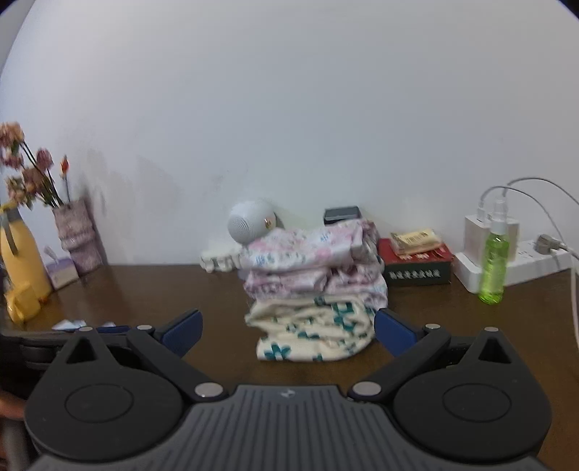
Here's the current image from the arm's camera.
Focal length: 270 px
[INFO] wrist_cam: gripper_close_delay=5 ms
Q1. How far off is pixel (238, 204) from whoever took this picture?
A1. 456 mm

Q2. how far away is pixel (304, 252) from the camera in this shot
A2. 259 mm

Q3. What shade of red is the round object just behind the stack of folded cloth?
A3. The round object behind the folded cloth isn't red; it is white.

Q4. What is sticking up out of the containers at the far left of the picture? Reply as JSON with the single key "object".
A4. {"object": "flowers"}

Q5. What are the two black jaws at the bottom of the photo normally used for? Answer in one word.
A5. Gripping

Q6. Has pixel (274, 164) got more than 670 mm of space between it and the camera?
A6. no

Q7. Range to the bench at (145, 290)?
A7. 502 mm

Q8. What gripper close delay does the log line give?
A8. The log line gives a gripper close delay of 5 ms.

